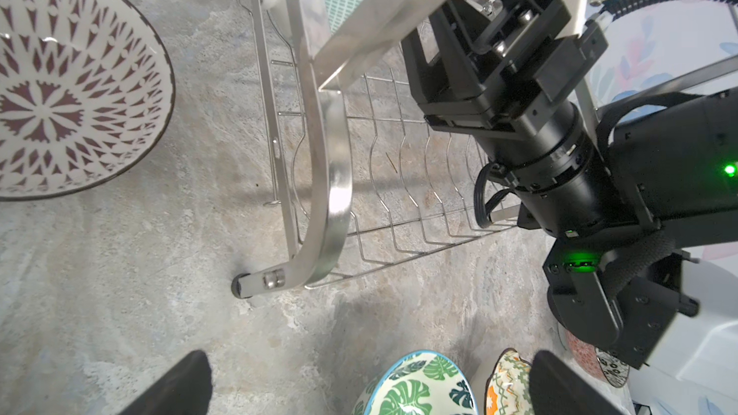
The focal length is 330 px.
**Which way should the brown lattice bowl at (41, 76) slide to get closer to the centre of the photo, left or right?**
right

**Would the brown lattice bowl at (41, 76) mostly fit inside a crop of the image's right half?**
no

